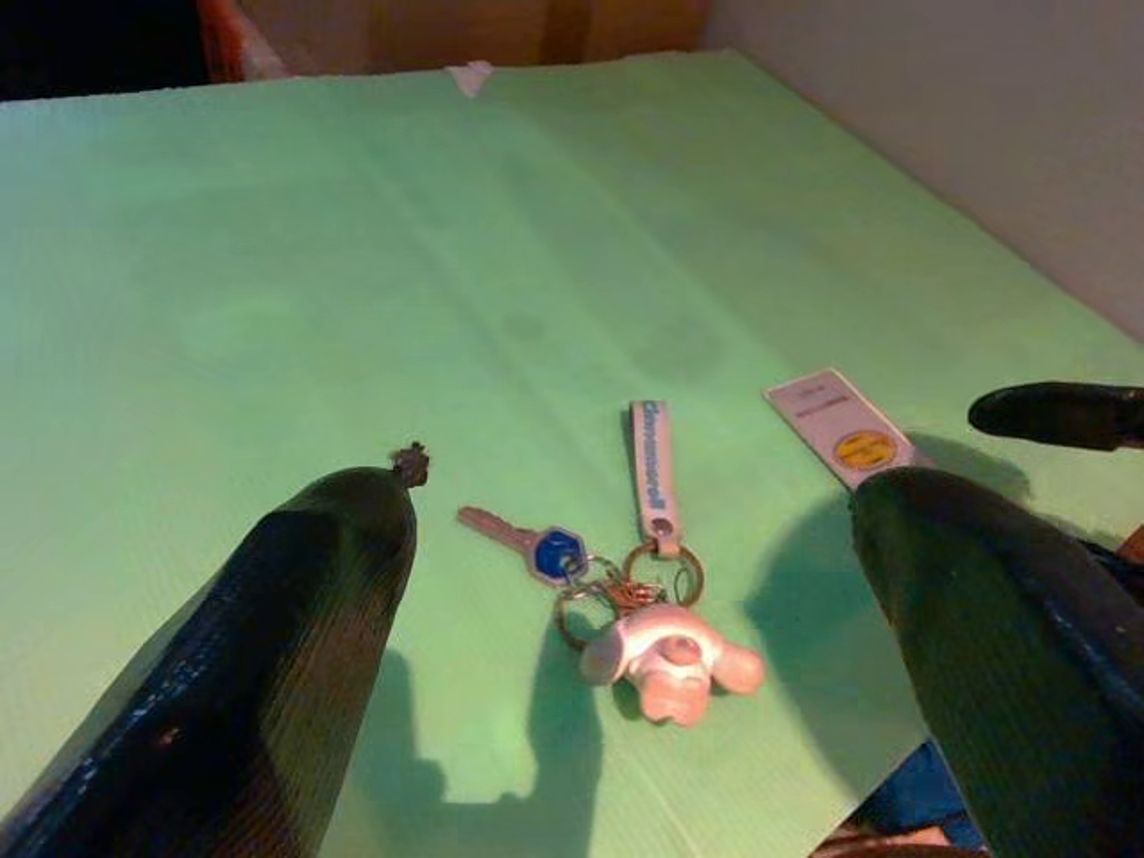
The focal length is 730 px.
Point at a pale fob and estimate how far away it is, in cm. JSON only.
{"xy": [669, 653], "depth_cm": 22.2}
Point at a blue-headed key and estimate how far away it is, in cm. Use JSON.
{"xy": [555, 553], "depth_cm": 26.2}
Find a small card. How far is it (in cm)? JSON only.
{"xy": [851, 437], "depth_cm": 34.5}
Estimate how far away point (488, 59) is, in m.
0.545
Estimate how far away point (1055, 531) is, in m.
0.075
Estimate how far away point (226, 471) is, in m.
0.257
